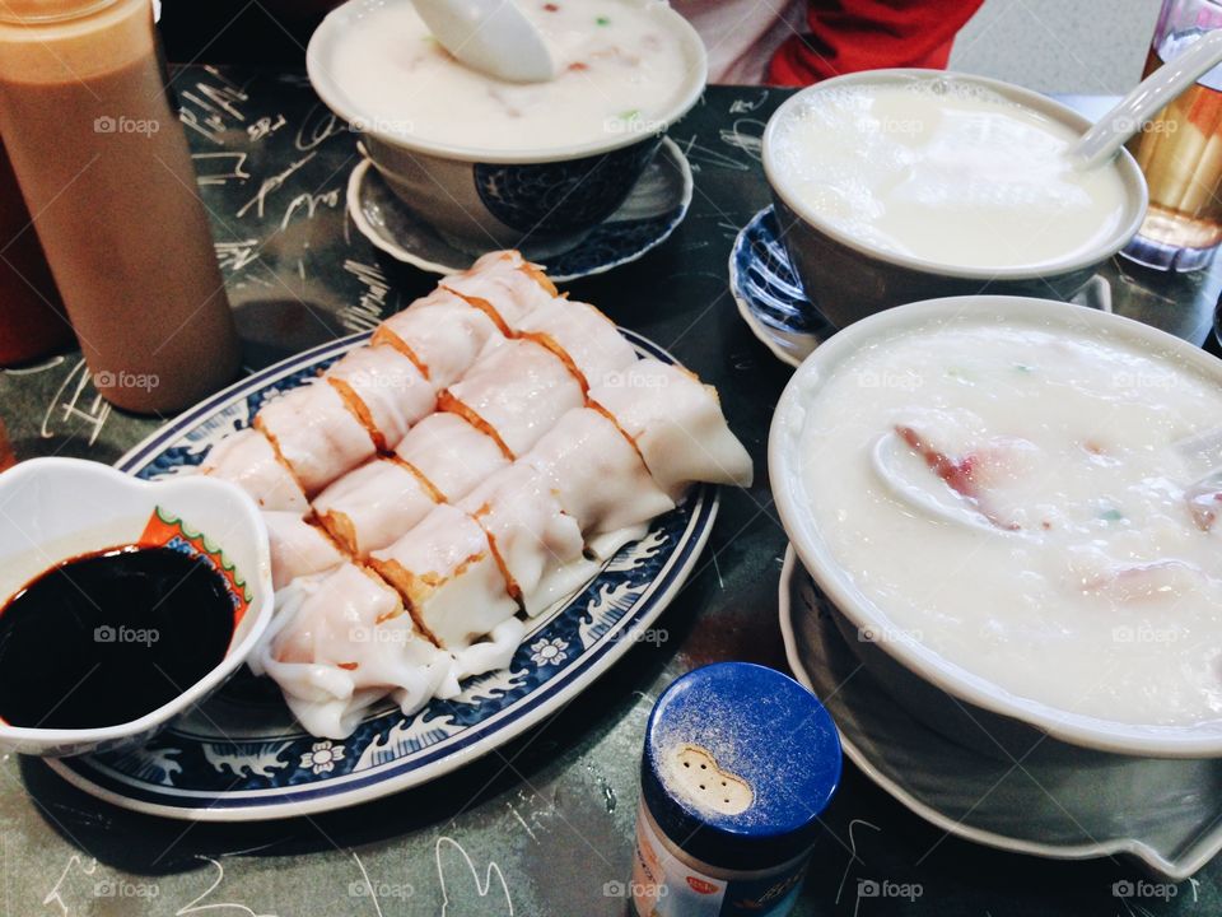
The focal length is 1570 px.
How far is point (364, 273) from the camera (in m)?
0.799
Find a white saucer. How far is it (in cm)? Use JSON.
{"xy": [569, 265], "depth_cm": 77.7}
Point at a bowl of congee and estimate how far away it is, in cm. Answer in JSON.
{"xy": [942, 192], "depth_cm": 71.4}
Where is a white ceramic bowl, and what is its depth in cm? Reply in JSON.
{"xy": [904, 275], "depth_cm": 65.5}
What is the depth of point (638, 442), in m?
0.650
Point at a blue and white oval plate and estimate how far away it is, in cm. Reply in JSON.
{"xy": [390, 744], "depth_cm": 57.3}
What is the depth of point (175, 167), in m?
0.657
